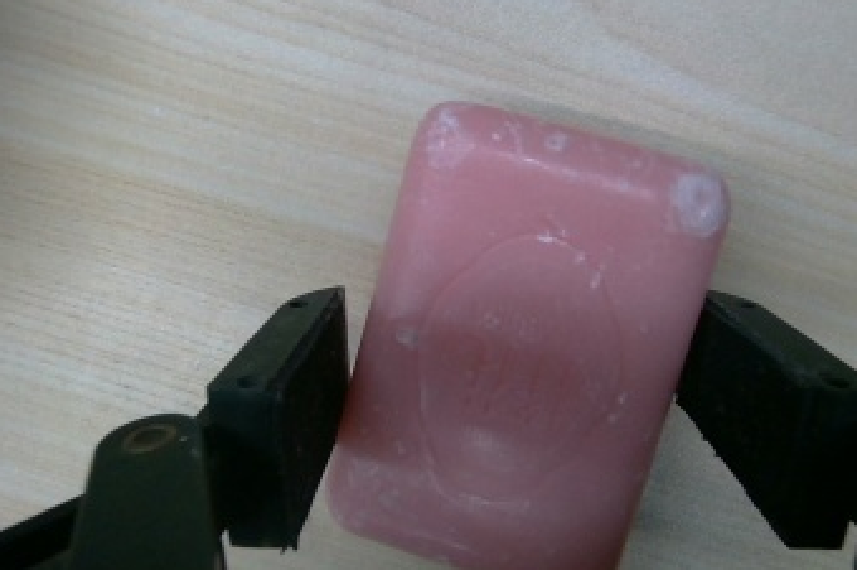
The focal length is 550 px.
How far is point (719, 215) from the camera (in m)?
0.07
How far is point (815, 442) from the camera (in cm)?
6.6
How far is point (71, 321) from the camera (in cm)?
12.5
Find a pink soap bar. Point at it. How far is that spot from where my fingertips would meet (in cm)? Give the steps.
Where the fingertips would meet: pixel (511, 321), depth ≈ 11.2 cm
Pink soap bar: pixel (560, 223), depth ≈ 7.5 cm
Forward = object depth - fingertip depth = 7.5 - 11.2 = -3.7 cm
Right of the fingertips ≈ 0.4 cm
Down from the fingertips ≈ -1.6 cm
Distance = √(forward² + right² + down²) = √((-3.7)² + 0.4² + (-1.6)²) = 4.1 cm
